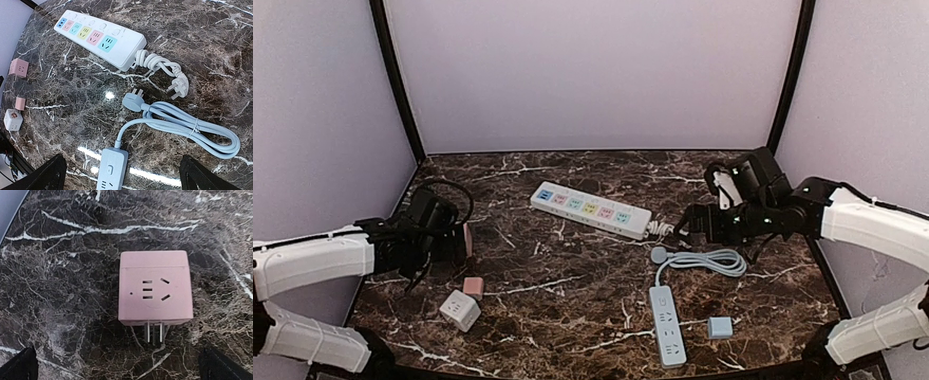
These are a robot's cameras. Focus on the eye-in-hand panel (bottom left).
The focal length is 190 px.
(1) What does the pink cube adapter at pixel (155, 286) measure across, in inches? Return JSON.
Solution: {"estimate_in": 2.3}
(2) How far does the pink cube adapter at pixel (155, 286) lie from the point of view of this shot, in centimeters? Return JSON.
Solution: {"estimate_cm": 15.0}
